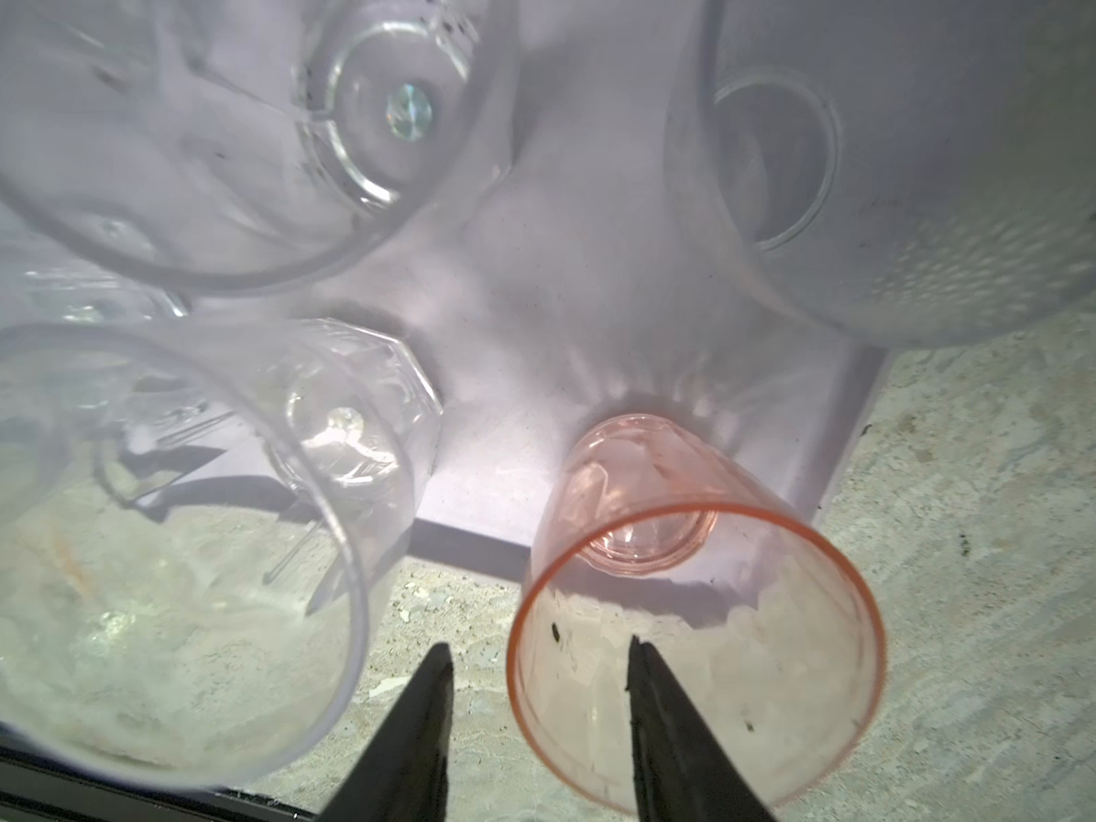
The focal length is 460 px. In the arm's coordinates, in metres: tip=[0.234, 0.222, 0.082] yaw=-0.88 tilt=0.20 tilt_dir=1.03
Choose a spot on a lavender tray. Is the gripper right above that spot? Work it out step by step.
Lavender tray: pixel (488, 370)
Where the gripper would land: (546, 492)
Gap right in the picture: about -0.020 m
Gap up in the picture: about 0.041 m
Picture right, in the arm's axes = (cos(yaw), sin(yaw)) = (cos(-0.88), sin(-0.88)) = (0.637, -0.771)
Picture up, in the arm's axes = (-sin(yaw), cos(yaw)) = (0.771, 0.637)
Move = gap right * picture right + gap up * picture up = -0.020 * (0.637, -0.771) + 0.041 * (0.771, 0.637) = (0.019, 0.042) m
New position = tip + move = (0.234, 0.222) + (0.019, 0.042) = (0.253, 0.264) m
Length of the move = sqrt(0.019^2 + 0.042^2) = 0.046 m
Lined up (within 0.02 m)? 0.046 >= 0.02, so no
